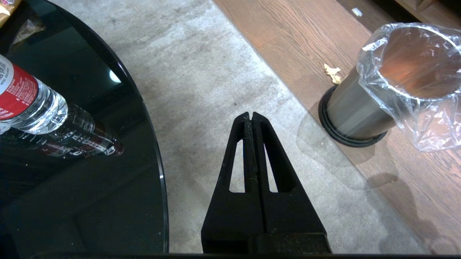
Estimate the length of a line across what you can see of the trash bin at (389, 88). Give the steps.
Physical size ≈ 27.4 cm
Edge pixels: (389, 24), (389, 128)
Size in the image = 128 - 24 = 104 px
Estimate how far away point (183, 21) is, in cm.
93.9
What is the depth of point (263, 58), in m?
0.881
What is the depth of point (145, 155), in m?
0.306
